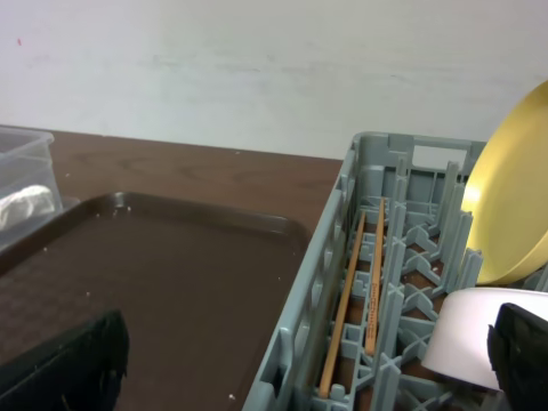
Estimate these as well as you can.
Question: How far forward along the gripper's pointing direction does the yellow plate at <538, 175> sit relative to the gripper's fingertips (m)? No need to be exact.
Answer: About 0.22 metres.

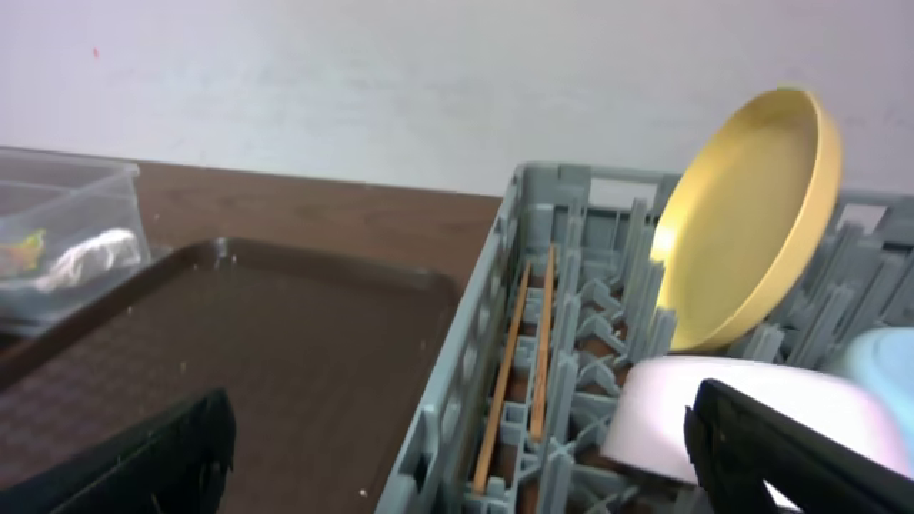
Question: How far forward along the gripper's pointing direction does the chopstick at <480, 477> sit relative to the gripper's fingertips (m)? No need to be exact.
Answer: About 0.11 metres.

